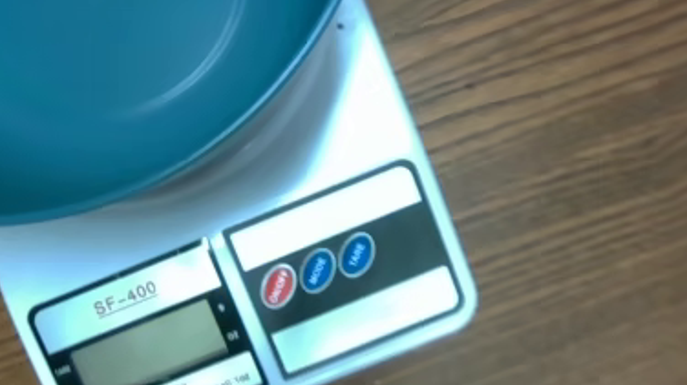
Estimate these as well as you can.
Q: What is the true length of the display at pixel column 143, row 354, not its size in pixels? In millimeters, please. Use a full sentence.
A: Based on the photo, the length of the display at pixel column 143, row 354 is estimated at 51 millimeters.
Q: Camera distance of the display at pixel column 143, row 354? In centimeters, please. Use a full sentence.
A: The camera sees the display at pixel column 143, row 354 at a depth of 20.4 centimeters.
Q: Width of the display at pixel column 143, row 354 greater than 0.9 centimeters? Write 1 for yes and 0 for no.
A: 1
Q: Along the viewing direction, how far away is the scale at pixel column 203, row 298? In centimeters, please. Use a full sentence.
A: The scale at pixel column 203, row 298 appears at a camera distance of 20.2 centimeters.
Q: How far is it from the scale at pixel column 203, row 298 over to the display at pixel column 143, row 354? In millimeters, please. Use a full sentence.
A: The vector from the scale at pixel column 203, row 298 to the display at pixel column 143, row 354 has a length of 29 millimeters.
